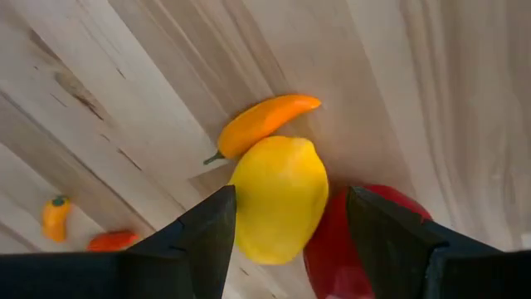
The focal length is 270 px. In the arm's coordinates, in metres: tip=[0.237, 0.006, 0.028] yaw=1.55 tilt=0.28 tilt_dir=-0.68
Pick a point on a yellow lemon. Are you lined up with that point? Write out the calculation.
Yellow lemon: at (278, 200)
Spot straight below the gripper: (296, 195)
Error right in the picture: about -0.007 m
Error up in the picture: about -0.002 m
Picture right, in the arm's axes = (cos(yaw), sin(yaw)) = (cos(1.55), sin(1.55)) = (0.021, 1.000)
Picture up, in the arm's axes = (-sin(yaw), cos(yaw)) = (-1.000, 0.021)
Move = error right * picture right + error up * picture up = -0.007 * (0.021, 1.000) + (-0.002) * (-1.000, 0.021) = (0.002, -0.007) m
New position = tip + move = (0.237, 0.006) + (0.002, -0.007) = (0.239, -0.001) m
Distance to move = sqrt(0.002^2 + (-0.007)^2) = 0.007 m
Lined up (within 0.02 m)? 0.007 < 0.02, so yes
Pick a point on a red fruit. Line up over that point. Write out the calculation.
Red fruit: at (331, 249)
Spot straight below the gripper: (296, 195)
Error right in the picture: about 0.017 m
Error up in the picture: about -0.026 m
Picture right, in the arm's axes = (cos(yaw), sin(yaw)) = (cos(1.55), sin(1.55)) = (0.021, 1.000)
Picture up, in the arm's axes = (-sin(yaw), cos(yaw)) = (-1.000, 0.021)
Move = error right * picture right + error up * picture up = 0.017 * (0.021, 1.000) + (-0.026) * (-1.000, 0.021) = (0.026, 0.016) m
New position = tip + move = (0.237, 0.006) + (0.026, 0.016) = (0.263, 0.022) m
Distance to move = sqrt(0.026^2 + 0.016^2) = 0.031 m
Lined up before moving (within 0.02 m)? 0.031 >= 0.02, so no
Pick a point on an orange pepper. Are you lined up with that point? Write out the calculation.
Orange pepper: at (265, 120)
Spot straight below the gripper: (296, 195)
Error right in the picture: about -0.018 m
Error up in the picture: about 0.018 m
Picture right, in the arm's axes = (cos(yaw), sin(yaw)) = (cos(1.55), sin(1.55)) = (0.021, 1.000)
Picture up, in the arm's axes = (-sin(yaw), cos(yaw)) = (-1.000, 0.021)
Move = error right * picture right + error up * picture up = -0.018 * (0.021, 1.000) + 0.018 * (-1.000, 0.021) = (-0.018, -0.018) m
New position = tip + move = (0.237, 0.006) + (-0.018, -0.018) = (0.219, -0.012) m
Distance to move = sqrt((-0.018)^2 + (-0.018)^2) = 0.025 m
Lined up (within 0.02 m)? 0.025 >= 0.02, so no
